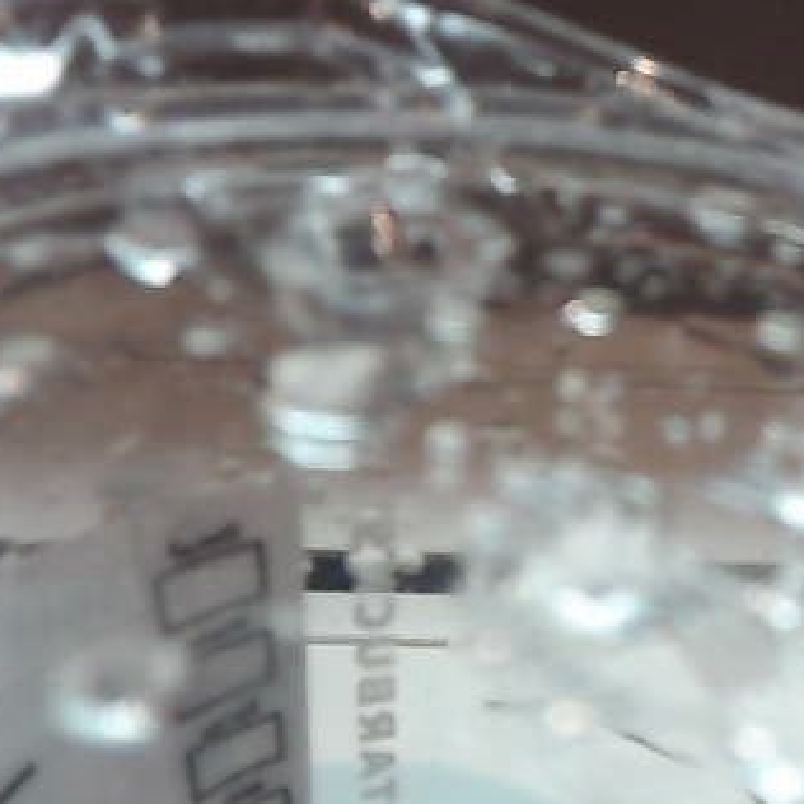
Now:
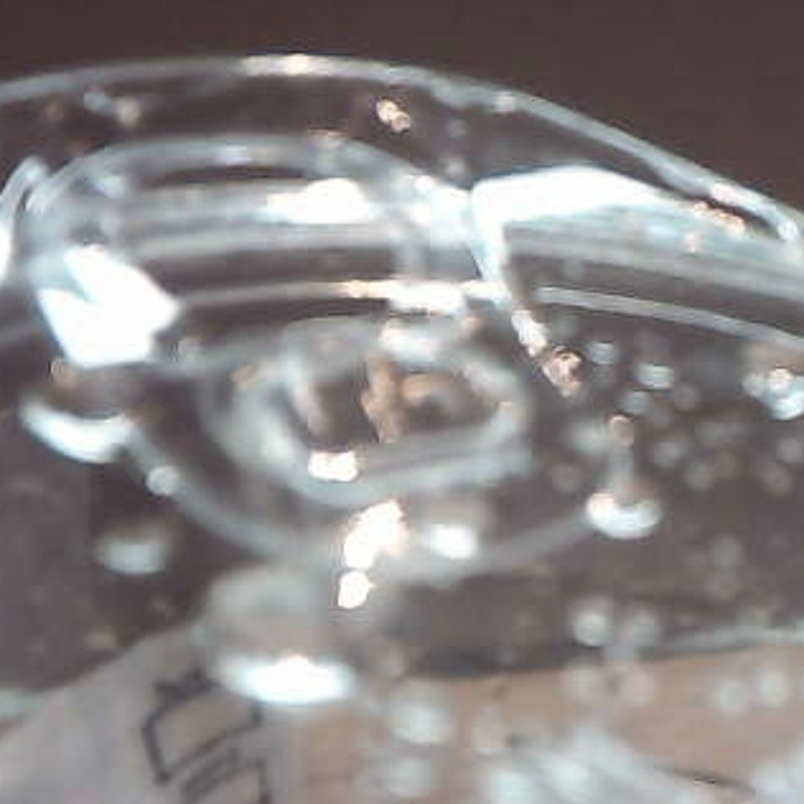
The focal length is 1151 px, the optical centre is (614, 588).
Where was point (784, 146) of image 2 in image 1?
out of view
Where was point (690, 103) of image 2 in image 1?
out of view
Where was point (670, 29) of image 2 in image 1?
out of view
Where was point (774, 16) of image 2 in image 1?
out of view
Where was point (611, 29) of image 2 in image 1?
out of view
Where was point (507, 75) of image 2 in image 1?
out of view
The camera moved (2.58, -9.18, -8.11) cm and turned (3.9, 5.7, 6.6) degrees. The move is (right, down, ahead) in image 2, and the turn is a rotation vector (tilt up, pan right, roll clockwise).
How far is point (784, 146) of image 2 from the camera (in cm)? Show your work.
In image 1: out of view, so can't triangulate
Depth ≈ 34.1 cm
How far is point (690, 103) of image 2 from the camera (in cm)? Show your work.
In image 1: out of view, so can't triangulate
Depth ≈ 32.7 cm
